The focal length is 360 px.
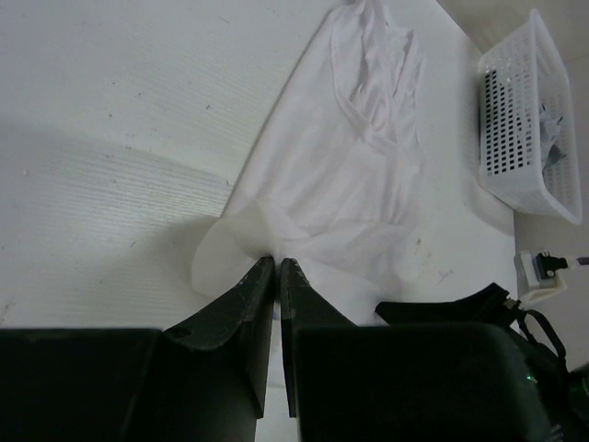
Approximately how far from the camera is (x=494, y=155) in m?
0.623

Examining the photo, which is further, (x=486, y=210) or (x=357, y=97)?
(x=486, y=210)

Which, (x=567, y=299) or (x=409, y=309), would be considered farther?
(x=567, y=299)

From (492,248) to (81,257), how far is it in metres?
0.669

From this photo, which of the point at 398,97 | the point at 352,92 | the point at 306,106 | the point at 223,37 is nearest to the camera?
the point at 223,37

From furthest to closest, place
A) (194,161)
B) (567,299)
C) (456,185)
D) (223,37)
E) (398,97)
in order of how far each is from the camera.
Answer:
(567,299) > (456,185) > (398,97) > (223,37) > (194,161)

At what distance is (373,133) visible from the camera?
44.4cm

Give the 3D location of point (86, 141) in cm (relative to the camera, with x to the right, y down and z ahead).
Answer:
(-13.3, -5.6, 23.4)

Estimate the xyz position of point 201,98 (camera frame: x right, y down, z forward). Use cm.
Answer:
(-7.1, -10.4, 29.3)

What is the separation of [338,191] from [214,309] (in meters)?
0.316

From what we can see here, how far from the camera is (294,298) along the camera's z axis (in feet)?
0.321

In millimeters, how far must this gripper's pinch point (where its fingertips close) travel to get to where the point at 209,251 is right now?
142

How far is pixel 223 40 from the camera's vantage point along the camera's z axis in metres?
0.313

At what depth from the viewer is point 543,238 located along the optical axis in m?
0.745

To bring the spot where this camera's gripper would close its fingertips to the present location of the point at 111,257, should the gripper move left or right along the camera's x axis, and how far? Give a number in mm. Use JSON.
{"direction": "left", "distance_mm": 112}

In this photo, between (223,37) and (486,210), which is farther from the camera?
(486,210)

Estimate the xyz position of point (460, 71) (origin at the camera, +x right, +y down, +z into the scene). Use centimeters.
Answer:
(31.2, -27.9, 64.2)

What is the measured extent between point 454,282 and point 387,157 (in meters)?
0.232

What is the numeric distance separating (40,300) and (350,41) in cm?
41.2

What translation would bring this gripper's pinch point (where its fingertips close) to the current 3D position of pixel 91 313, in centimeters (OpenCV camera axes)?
(-12.0, 3.9, 7.7)

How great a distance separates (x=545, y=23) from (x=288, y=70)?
0.628 meters

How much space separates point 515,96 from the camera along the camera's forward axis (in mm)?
608

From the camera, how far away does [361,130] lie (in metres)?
0.429

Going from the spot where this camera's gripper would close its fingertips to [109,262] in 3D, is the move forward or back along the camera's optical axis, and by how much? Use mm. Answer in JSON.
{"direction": "forward", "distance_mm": 87}

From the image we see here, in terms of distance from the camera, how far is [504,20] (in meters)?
0.677

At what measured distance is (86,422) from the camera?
0.029 m

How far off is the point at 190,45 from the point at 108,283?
7.79 inches
